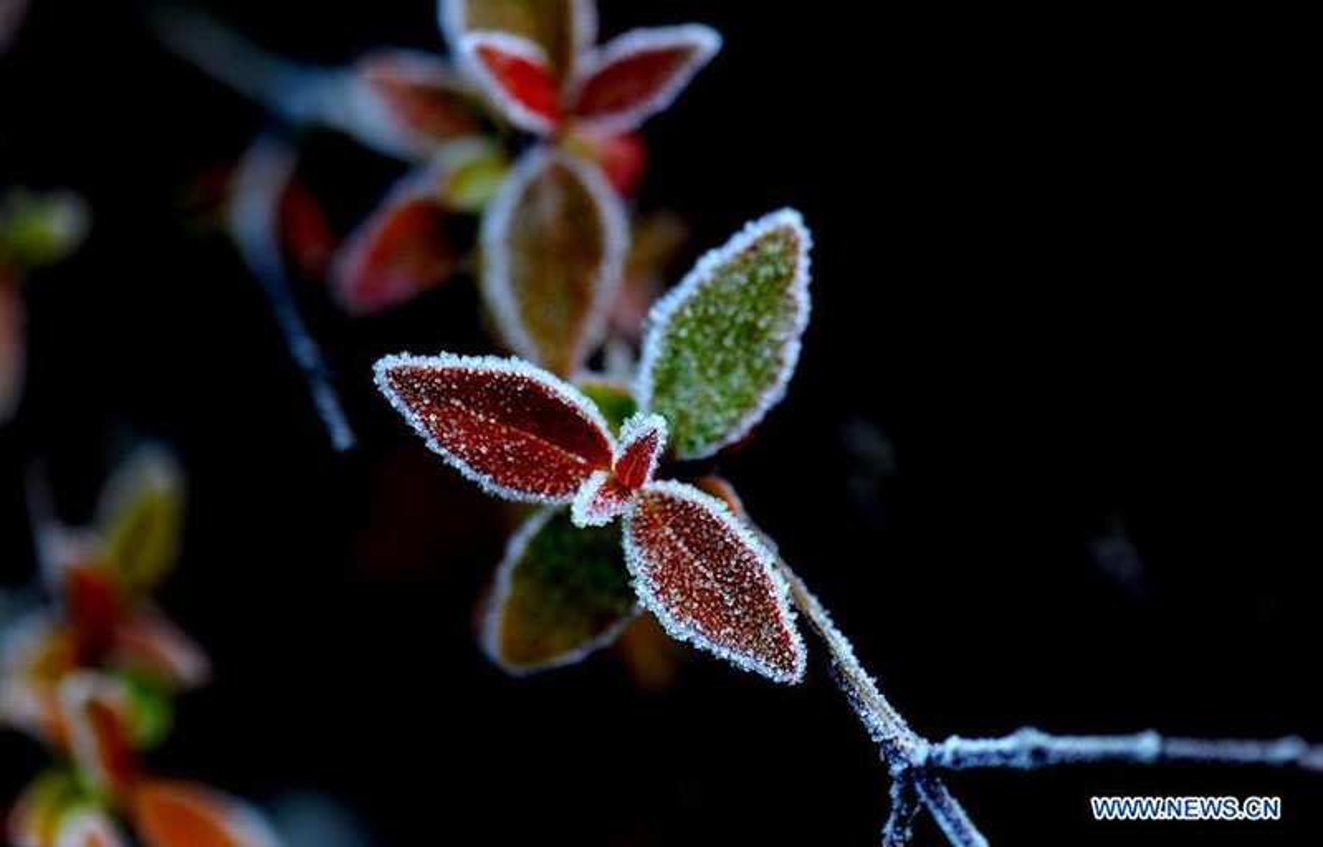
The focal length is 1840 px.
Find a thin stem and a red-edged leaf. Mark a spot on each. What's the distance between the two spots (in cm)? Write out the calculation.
Thin stem: pixel (272, 273), depth ≈ 20.5 cm
Red-edged leaf: pixel (500, 422), depth ≈ 14.2 cm
Difference in the image plane ≈ 3.5 cm
Depth difference = 20.5 − 14.2 = 6.3 cm
Total distance = √(difference in the image plane² + depth difference²) = √(3.5² + 6.3²) = 7.2 cm
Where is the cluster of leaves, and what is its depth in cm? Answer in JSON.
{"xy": [625, 462], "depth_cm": 14.3}
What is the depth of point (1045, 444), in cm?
20.7
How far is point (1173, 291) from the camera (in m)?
0.205
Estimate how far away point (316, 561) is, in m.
0.234
